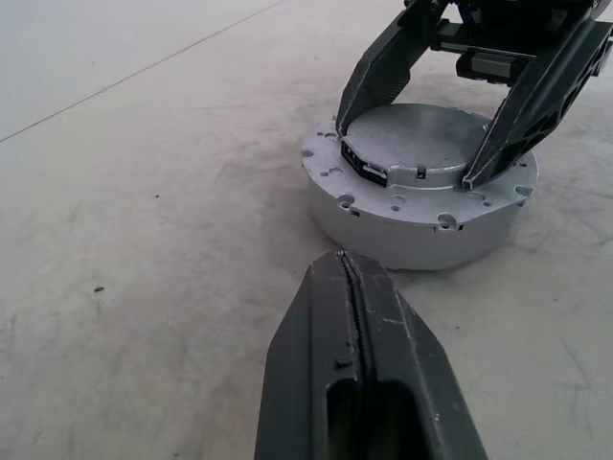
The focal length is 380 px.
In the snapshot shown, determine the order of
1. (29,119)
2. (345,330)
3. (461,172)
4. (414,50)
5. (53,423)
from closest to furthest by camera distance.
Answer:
(345,330)
(53,423)
(461,172)
(414,50)
(29,119)

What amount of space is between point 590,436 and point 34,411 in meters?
0.158

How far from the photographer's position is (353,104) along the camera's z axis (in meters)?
0.163

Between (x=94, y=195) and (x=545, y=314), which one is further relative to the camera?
(x=94, y=195)

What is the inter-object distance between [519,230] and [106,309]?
0.543 feet

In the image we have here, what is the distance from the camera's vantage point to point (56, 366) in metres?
0.122

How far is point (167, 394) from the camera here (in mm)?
113

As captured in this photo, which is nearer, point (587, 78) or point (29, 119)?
point (587, 78)

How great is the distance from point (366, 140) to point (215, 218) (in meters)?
0.074

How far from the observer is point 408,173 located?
0.133 m

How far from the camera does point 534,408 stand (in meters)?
0.105

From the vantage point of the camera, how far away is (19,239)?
164mm

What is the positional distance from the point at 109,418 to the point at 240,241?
3.00 inches

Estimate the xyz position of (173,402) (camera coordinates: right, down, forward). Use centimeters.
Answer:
(-3.9, 5.0, 11.1)

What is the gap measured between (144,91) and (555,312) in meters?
0.279

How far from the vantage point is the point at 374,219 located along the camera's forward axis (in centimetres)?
12.8

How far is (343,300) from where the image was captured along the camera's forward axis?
70 millimetres

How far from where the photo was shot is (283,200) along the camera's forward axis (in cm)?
17.6

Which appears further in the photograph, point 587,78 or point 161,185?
point 161,185

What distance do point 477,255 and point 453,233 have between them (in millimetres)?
22

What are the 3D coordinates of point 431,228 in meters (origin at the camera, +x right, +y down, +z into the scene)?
(0.041, -0.002, 0.123)

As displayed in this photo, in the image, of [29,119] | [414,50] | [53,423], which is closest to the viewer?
[53,423]

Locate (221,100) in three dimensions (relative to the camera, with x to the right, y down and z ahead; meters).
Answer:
(-0.057, -0.092, 0.259)
